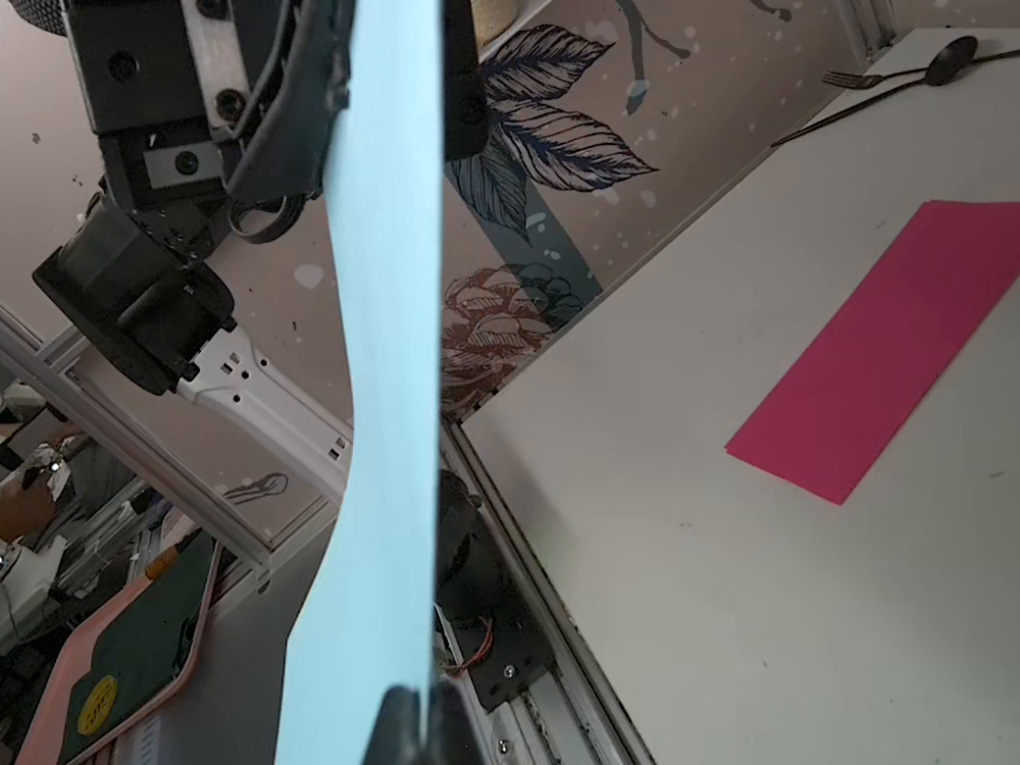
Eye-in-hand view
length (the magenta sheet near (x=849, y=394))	29.6 centimetres
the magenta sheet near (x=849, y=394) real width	9.8 centimetres
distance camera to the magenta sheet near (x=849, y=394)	54.9 centimetres
